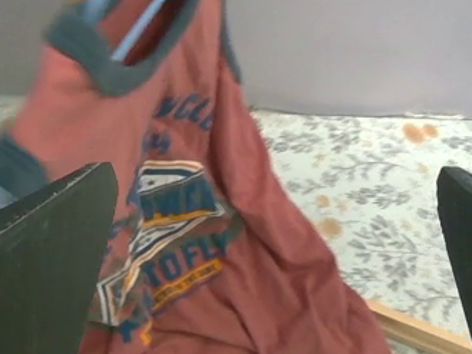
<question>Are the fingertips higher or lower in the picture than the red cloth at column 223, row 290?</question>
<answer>higher</answer>
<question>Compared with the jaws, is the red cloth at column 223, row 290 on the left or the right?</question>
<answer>left</answer>
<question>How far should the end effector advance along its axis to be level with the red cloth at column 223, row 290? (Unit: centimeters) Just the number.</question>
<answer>13.5</answer>
